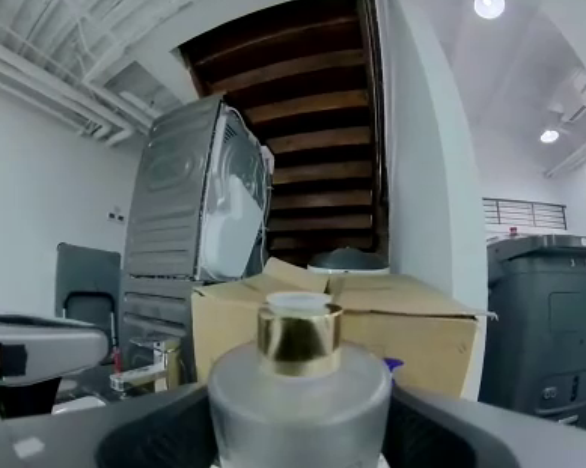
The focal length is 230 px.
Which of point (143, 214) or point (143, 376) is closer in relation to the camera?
point (143, 376)

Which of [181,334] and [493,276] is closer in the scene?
[493,276]

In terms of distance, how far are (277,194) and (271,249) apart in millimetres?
706

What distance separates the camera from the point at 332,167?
74.71 inches

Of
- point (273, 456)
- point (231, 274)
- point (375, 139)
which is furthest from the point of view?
point (375, 139)

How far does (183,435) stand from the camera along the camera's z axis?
0.051 m

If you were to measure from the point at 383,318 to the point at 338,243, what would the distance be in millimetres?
2178

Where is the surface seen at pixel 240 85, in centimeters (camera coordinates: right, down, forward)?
(-38.4, -110.2, 155.6)

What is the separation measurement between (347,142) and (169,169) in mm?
1247

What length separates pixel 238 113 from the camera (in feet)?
3.474

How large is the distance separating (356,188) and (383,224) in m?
0.484

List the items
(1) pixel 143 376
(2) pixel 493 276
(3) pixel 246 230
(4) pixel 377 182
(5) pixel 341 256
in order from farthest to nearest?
(4) pixel 377 182
(5) pixel 341 256
(3) pixel 246 230
(2) pixel 493 276
(1) pixel 143 376

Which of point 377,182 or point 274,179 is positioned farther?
point 274,179

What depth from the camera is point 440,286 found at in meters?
0.551

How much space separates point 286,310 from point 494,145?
4.000m

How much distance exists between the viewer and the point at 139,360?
30.76 inches

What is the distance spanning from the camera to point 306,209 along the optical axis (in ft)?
7.304

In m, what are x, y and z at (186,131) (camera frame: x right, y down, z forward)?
(-0.483, -0.479, 0.976)

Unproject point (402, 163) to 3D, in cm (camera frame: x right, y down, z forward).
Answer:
(65.3, -44.4, 129.2)

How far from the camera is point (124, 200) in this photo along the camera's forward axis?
2.299 meters

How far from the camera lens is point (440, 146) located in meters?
0.577

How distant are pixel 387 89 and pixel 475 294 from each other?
5.810 ft

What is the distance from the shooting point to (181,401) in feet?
0.191
